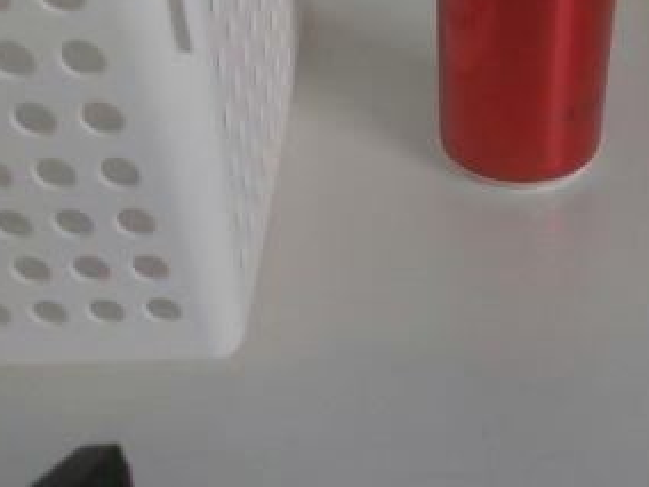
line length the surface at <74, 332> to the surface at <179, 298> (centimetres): 3.4
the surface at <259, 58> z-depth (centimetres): 30.8
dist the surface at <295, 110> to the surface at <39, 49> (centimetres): 18.1
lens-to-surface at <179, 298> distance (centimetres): 27.6
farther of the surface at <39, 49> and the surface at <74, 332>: surface at <74, 332>
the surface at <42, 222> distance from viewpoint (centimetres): 25.9
